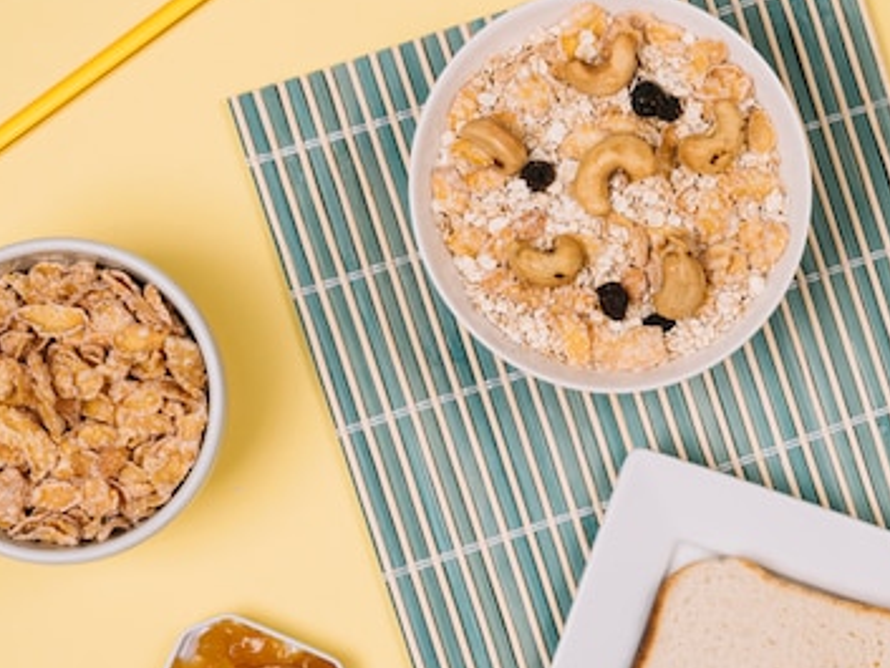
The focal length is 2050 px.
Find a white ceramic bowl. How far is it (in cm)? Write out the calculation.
Pixel: (510, 39)
Edge pixels: (414, 149), (808, 220)
Size in pixels = √((808 − 414)² + (220 − 149)²) = 400 px
True size ≈ 16.0 cm
Depth = focal length × true size / size in pixels = 2050 × 16.0 / 400 = 82.0 cm
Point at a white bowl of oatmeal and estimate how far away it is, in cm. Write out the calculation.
Pixel: (611, 190)
Edge pixels: (500, 18), (722, 356)
Size in pixels = √((722 − 500)² + (356 − 18)²) = 404 px
True size ≈ 16.3 cm
Depth = focal length × true size / size in pixels = 2050 × 16.3 / 404 = 82.7 cm
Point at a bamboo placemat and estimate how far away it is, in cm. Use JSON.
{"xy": [555, 449], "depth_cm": 87.0}
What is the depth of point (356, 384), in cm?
86.7
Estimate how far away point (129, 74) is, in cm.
86.8
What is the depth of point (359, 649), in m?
0.87
